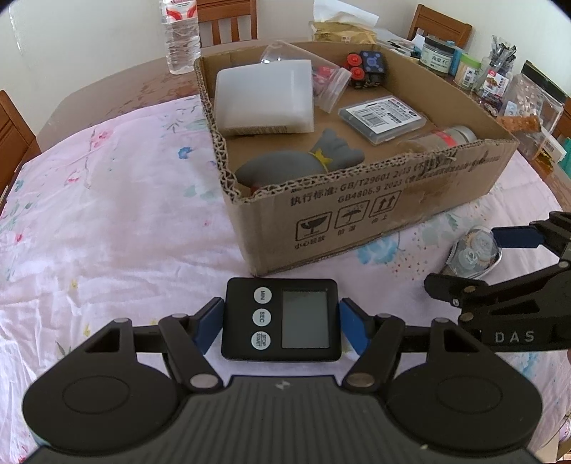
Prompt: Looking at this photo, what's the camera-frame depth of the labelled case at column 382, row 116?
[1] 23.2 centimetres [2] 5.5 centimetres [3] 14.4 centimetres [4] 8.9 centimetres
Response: 1

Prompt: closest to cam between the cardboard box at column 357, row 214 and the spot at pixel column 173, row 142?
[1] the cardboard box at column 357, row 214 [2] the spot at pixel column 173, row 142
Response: 1

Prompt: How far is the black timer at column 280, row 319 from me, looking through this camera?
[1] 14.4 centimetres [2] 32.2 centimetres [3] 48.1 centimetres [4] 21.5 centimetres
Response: 1

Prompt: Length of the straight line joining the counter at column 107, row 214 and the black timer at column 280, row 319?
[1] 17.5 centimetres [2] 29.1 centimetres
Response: 1

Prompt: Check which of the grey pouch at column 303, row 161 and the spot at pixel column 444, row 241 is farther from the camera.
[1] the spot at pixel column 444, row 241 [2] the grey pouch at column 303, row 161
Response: 1

